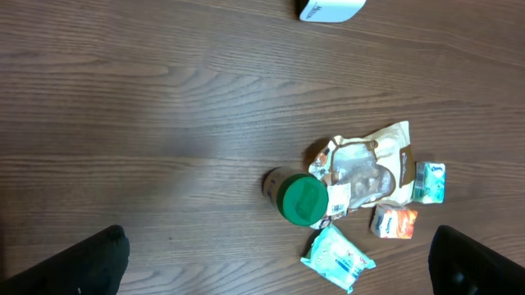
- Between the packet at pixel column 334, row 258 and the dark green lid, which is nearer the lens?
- The dark green lid.
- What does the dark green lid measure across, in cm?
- Approx. 7 centimetres.
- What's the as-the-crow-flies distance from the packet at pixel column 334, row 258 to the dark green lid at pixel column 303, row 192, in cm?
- Approx. 17 centimetres.
